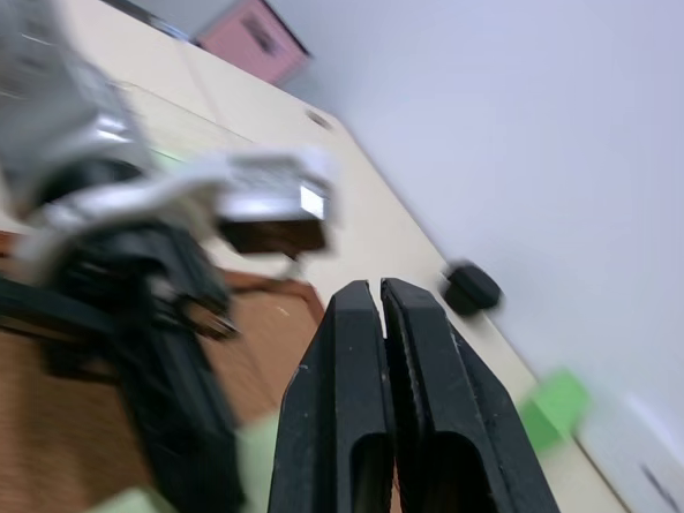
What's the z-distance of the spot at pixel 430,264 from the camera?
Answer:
68.7 cm
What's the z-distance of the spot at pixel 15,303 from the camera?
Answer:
12.7 cm
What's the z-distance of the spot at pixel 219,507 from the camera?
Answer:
11.9 cm
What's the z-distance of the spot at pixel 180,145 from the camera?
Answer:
46.4 cm
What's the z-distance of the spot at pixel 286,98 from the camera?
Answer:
82.6 cm
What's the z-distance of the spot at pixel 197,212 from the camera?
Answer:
14.9 cm
